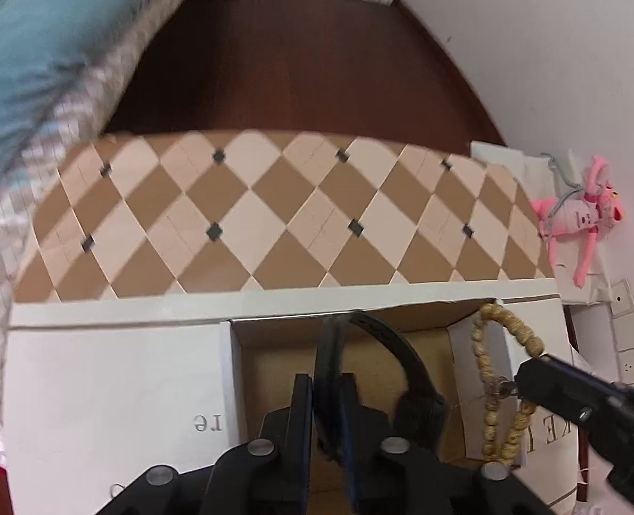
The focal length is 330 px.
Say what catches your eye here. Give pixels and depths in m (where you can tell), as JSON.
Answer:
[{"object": "bracelet", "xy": [494, 362]}, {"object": "open cardboard box", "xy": [422, 330], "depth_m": 0.250}, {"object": "diamond-patterned table", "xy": [262, 213], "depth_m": 0.277}, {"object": "black smartwatch", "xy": [414, 378], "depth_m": 0.142}]

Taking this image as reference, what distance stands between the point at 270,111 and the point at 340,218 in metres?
0.822

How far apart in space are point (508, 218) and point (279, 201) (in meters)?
0.255

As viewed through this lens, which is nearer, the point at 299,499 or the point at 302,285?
the point at 299,499

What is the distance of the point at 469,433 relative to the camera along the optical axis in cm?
21.2

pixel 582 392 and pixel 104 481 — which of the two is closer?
pixel 582 392

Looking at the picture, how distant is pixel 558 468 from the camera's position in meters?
0.213

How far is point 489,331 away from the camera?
20.4cm

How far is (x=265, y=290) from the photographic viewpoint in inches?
9.78

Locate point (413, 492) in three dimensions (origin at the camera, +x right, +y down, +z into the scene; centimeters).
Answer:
(2.2, 5.1, 5.6)

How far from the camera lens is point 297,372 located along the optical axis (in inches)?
8.80

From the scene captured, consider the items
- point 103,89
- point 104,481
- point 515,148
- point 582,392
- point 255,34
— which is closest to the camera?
point 582,392

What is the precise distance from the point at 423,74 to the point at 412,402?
147.5 cm

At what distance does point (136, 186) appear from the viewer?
0.270 meters

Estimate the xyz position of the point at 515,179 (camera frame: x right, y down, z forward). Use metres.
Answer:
(0.257, -0.109, 0.363)

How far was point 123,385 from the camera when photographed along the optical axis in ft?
0.652

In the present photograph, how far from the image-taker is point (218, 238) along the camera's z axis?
0.261m

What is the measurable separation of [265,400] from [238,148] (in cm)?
23.0
